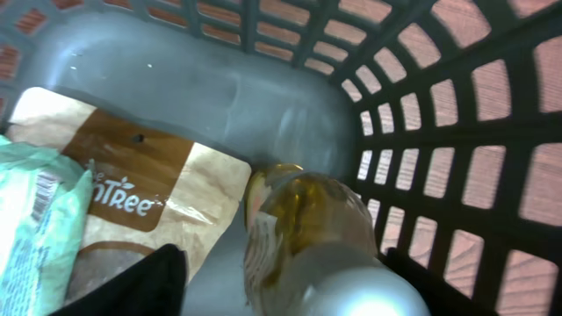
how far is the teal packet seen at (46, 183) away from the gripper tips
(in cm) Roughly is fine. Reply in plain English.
Distance from the fingertips to the teal packet seen at (46, 183): 14 cm.

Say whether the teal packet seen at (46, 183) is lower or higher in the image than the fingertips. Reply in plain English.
The teal packet seen at (46, 183) is higher in the image.

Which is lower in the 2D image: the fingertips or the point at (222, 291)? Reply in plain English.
In the 2D image, the point at (222, 291) appears lower than the fingertips.

